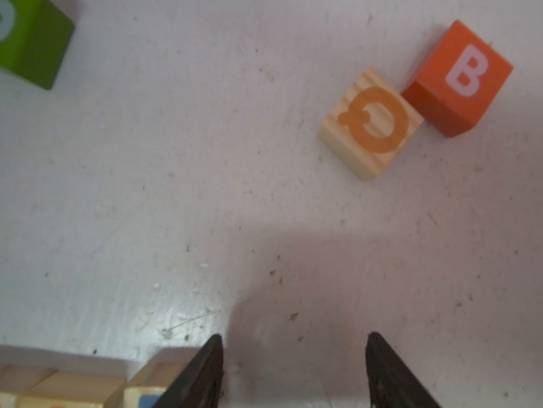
1. To line the hand up with the block seen at (461, 77), how far left or right, and how far up or down?
right 66 mm, up 90 mm
2. How far are the fingers' ends from the green painted cube seen at (21, 31)?
159 mm
3. depth from camera for the block seen at (461, 77)
97 mm
